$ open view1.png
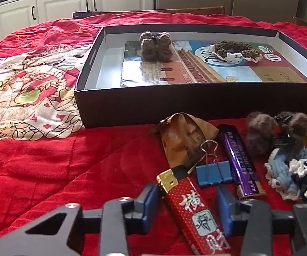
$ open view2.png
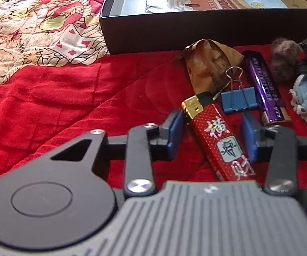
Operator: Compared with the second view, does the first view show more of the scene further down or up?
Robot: Up.
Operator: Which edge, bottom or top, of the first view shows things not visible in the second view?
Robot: Top.
